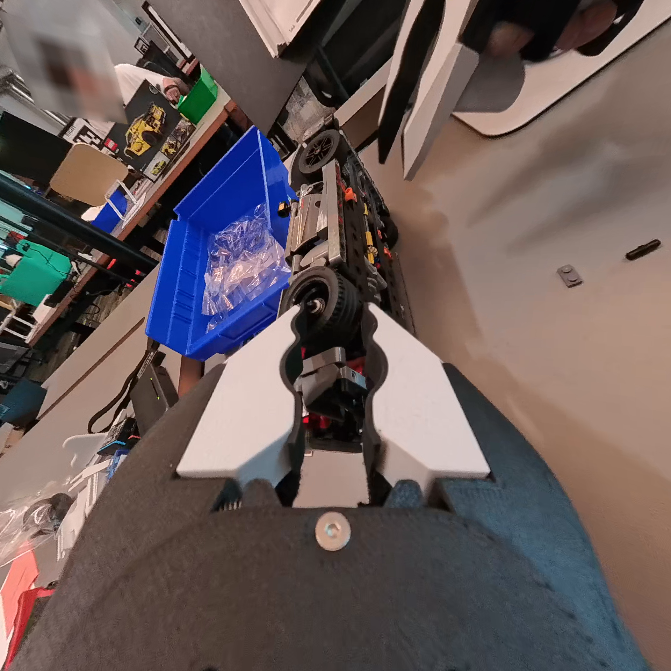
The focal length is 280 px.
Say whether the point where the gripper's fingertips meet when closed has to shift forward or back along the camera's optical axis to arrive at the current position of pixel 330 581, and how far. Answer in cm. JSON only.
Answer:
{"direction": "back", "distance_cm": 10.8}

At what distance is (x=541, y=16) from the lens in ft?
0.436

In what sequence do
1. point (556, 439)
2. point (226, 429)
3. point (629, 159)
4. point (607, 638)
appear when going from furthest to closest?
point (629, 159), point (556, 439), point (226, 429), point (607, 638)

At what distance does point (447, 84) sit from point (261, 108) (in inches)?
7.43

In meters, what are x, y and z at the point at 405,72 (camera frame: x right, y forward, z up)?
(0.046, 0.184, 0.172)

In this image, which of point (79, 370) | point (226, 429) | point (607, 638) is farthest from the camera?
point (79, 370)

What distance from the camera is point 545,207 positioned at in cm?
23.0

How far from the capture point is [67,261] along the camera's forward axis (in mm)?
2281

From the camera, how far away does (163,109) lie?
1.416 meters

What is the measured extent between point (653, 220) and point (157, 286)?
1.621ft

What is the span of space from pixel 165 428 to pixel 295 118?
10.803ft

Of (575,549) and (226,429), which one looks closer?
(575,549)

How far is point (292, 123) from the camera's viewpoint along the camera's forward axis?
2.646 m

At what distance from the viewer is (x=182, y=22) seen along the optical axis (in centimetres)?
25.9

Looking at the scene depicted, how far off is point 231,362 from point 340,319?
57mm

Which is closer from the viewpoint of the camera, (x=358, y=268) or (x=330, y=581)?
(x=330, y=581)

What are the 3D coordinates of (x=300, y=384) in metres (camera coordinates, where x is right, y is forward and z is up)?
(-0.017, 0.139, -0.024)

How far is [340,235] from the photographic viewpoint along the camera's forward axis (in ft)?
0.559

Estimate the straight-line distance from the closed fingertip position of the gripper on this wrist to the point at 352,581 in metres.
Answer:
0.121

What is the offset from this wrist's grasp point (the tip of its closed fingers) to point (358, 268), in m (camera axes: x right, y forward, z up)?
(0.014, 0.026, 0.027)

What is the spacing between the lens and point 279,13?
21.7 centimetres

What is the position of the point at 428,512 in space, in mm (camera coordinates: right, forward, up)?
(17, 52, -32)

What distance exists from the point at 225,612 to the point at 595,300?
0.807ft

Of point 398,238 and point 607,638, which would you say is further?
point 398,238

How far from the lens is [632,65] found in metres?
0.234

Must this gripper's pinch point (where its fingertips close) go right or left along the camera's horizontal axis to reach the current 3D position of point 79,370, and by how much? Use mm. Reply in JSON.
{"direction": "left", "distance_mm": 639}

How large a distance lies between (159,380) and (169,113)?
1703mm
